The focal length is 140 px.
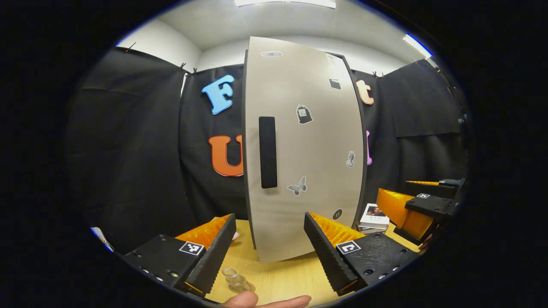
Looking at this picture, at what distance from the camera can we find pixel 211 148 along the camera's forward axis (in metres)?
0.803

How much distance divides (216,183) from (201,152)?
0.251 metres

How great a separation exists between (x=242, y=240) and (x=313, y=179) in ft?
1.819

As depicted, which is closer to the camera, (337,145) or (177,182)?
(337,145)

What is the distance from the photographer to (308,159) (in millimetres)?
302

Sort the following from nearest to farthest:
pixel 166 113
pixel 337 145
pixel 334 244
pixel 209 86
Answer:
1. pixel 334 244
2. pixel 337 145
3. pixel 166 113
4. pixel 209 86

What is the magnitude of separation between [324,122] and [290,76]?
158 millimetres

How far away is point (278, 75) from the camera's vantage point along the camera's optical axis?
276mm

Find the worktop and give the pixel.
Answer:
(282, 278)

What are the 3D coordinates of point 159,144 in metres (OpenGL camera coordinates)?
(-0.699, 0.072, -0.634)

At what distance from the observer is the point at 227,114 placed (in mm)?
815

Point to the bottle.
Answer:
(235, 280)

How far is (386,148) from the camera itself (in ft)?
2.711

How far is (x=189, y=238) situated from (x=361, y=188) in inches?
18.44

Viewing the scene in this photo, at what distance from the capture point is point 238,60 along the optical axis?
100.0 centimetres

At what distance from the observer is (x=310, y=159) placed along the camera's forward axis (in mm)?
303

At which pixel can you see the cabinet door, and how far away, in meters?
[301,140], 0.295 meters

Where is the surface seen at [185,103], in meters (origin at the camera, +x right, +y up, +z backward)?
(-0.655, 0.441, -0.808)

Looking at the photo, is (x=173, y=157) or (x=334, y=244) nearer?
(x=334, y=244)

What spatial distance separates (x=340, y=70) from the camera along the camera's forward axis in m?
0.344
